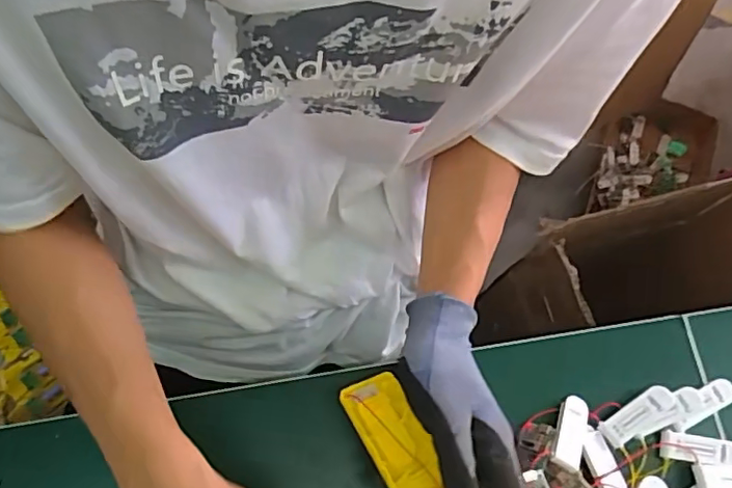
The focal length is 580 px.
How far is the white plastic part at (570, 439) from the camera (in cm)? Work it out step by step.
Edges: (577, 396), (565, 469)
Actual span ≈ 5.5 cm
Span in the image = √((577 - 565)² + (469 - 396)²) = 74 px
Distance = focal length · actual span / span in the image = 580 · 5.5 / 74 = 43.1 cm
